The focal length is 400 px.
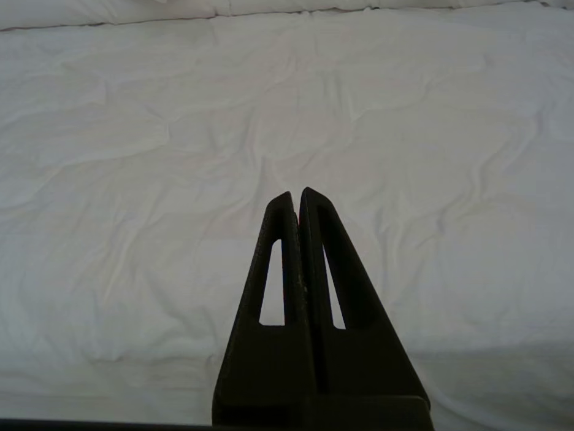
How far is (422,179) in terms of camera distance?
559mm

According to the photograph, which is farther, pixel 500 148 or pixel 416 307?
pixel 500 148

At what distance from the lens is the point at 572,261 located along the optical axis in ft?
1.51

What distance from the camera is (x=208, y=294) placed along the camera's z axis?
1.353ft

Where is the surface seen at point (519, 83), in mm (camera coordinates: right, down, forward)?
(441, -250, 785)

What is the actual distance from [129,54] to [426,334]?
2.795 ft

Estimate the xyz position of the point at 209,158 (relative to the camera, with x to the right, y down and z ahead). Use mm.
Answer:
(-116, -84, 587)

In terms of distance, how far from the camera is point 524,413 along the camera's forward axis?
448mm

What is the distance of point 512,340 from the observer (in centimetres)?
40.9

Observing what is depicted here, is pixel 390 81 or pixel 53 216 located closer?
pixel 53 216

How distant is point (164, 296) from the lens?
1.352ft

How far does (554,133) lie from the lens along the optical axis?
654 mm

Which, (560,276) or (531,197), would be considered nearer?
(560,276)

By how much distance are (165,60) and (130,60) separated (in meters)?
0.08

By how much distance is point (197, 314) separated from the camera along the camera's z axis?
0.40 metres

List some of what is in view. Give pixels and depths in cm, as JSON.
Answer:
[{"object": "white duvet", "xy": [175, 150], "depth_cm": 60.6}]

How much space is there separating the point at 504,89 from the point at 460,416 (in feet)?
1.96

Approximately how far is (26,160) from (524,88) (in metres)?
0.87
